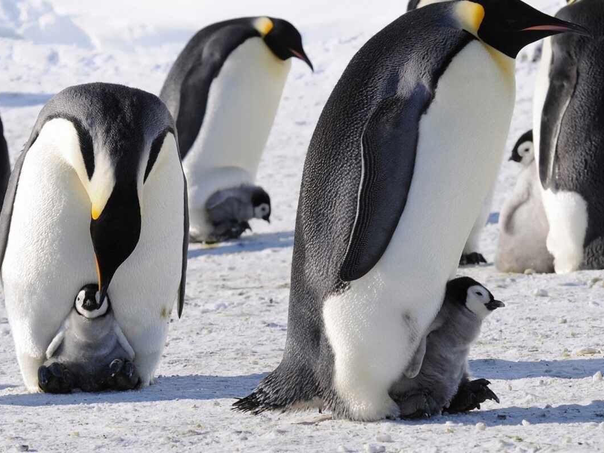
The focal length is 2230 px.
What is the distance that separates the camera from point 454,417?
20.5 ft

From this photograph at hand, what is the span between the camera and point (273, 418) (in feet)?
20.7

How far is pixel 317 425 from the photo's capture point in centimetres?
611

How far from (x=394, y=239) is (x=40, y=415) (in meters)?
1.32

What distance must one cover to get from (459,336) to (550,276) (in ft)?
19.5

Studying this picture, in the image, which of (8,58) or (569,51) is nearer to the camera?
(569,51)

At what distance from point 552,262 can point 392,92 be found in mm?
6498

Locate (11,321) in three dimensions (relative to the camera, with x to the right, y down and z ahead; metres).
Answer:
(-0.99, 0.32, 7.59)

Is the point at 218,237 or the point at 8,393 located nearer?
the point at 8,393

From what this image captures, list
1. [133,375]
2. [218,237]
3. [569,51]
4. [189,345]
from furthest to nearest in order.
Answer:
[218,237], [569,51], [189,345], [133,375]

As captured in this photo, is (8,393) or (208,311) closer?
(8,393)

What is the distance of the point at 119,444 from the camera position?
5.76 meters

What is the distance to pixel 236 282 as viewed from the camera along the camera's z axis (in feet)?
42.5

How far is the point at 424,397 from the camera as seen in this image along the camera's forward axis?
613cm

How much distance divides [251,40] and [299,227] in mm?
10523

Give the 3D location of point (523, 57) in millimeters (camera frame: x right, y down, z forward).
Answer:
(3132, -2391, 31529)

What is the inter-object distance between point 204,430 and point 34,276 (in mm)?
1479

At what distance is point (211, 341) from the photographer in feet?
30.7

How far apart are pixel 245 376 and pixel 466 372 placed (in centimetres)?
162

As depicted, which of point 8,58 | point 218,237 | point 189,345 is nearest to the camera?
point 189,345

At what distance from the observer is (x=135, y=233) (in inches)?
271

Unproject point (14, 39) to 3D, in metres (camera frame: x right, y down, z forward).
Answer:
(-6.03, -3.92, 46.85)

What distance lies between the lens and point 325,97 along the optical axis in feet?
96.8
